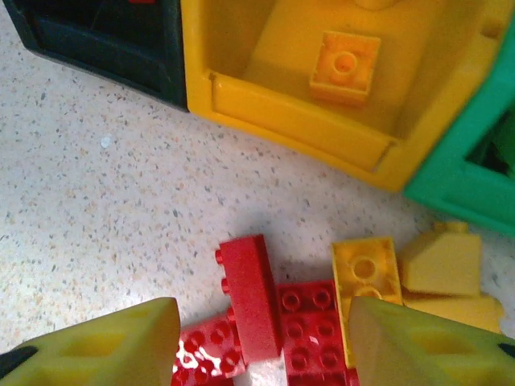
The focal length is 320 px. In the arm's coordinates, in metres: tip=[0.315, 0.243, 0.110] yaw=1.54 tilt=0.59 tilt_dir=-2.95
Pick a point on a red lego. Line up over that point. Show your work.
Red lego: pixel (249, 285)
Where the gripper would land: (287, 272)
Offset right in the image ≈ -0.017 m
Offset up in the image ≈ -0.004 m
Image right, in the arm's axes = (cos(yaw), sin(yaw)) = (cos(1.54), sin(1.54)) = (0.031, 1.000)
Image up, in the arm's axes = (-sin(yaw), cos(yaw)) = (-1.000, 0.031)
Move = offset right * image right + offset up * image up = -0.017 * (0.031, 1.000) + (-0.004) * (-1.000, 0.031) = (0.003, -0.017) m
New position = tip + move = (0.315, 0.243) + (0.003, -0.017) = (0.318, 0.226) m
Length of the move = sqrt(0.003^2 + (-0.017)^2) = 0.017 m
Lined up already (within 0.02 m)? 0.017 < 0.02, so yes
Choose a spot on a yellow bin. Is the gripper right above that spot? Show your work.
Yellow bin: pixel (258, 56)
Where the gripper would land: (287, 272)
Offset right in the image ≈ -0.015 m
Offset up in the image ≈ 0.135 m
Image right, in the arm's axes = (cos(yaw), sin(yaw)) = (cos(1.54), sin(1.54)) = (0.031, 1.000)
Image up, in the arm's axes = (-sin(yaw), cos(yaw)) = (-1.000, 0.031)
Move = offset right * image right + offset up * image up = -0.015 * (0.031, 1.000) + 0.135 * (-1.000, 0.031) = (-0.135, -0.011) m
New position = tip + move = (0.315, 0.243) + (-0.135, -0.011) = (0.180, 0.232) m
Length of the move = sqrt((-0.135)^2 + (-0.011)^2) = 0.135 m
Lined up (within 0.02 m)? 0.135 >= 0.02, so no
